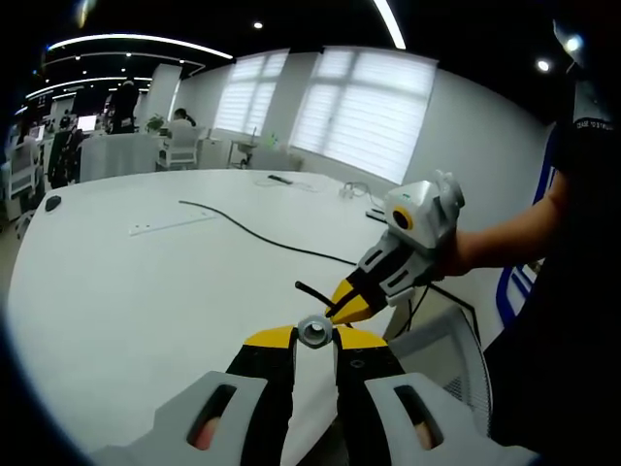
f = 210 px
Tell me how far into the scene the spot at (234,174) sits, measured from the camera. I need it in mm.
1175 mm from the camera.
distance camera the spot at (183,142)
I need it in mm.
It's 2397 mm away.
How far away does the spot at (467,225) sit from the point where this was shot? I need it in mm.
Close to 1917 mm.
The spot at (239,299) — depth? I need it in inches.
That's 13.9 in.
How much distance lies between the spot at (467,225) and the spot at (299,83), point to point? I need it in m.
I'd say 3.274 m.
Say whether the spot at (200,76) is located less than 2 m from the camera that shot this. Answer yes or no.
no
